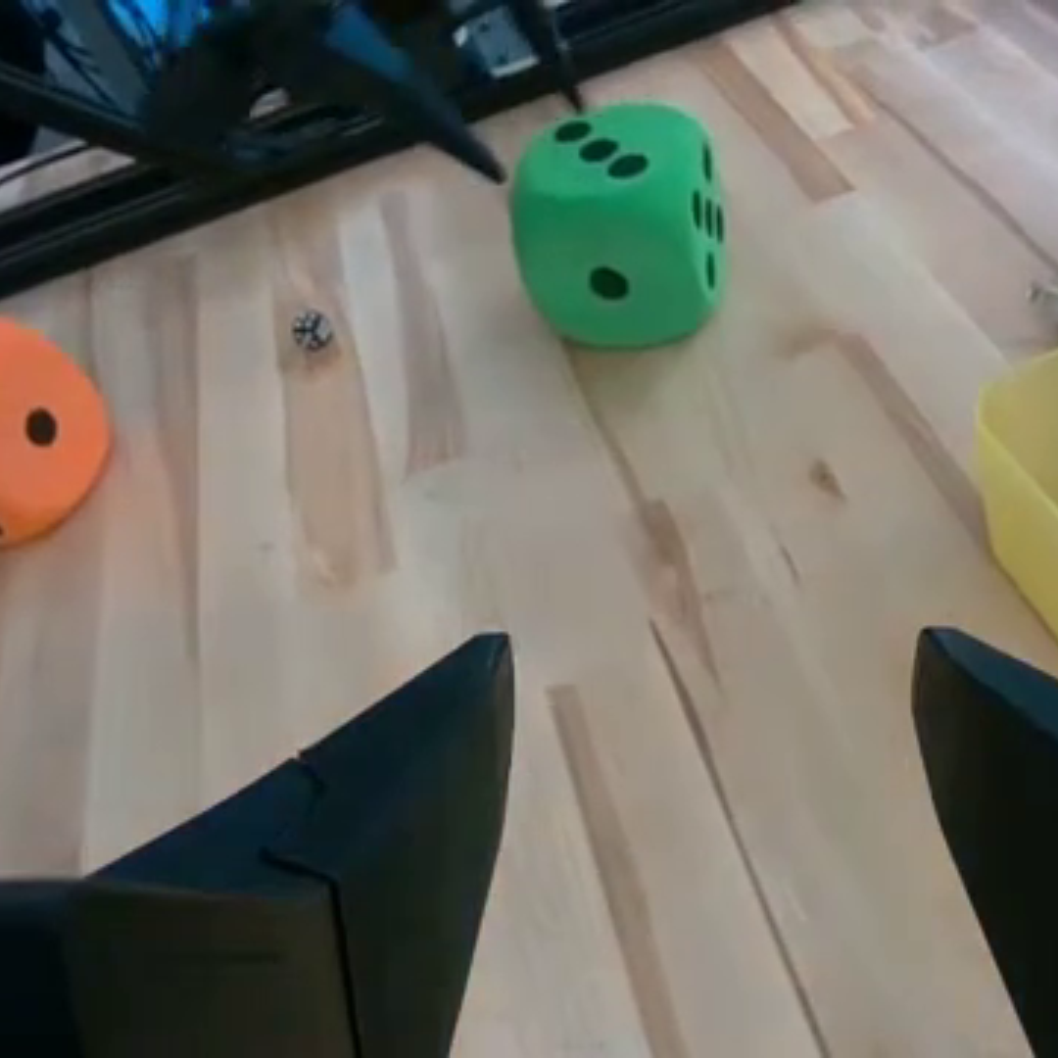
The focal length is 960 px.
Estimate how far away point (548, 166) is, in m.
0.403
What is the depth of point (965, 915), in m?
0.272
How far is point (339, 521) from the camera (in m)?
0.415
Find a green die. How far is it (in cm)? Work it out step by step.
Location: (621, 236)
Endpoints: (618, 107), (618, 345)
Apparent size = 345 - 107 = 238 px
Real size ≈ 10.2 cm
Depth = focal length · real size / apparent size = 960 · 10.2 / 238 = 41.1 cm
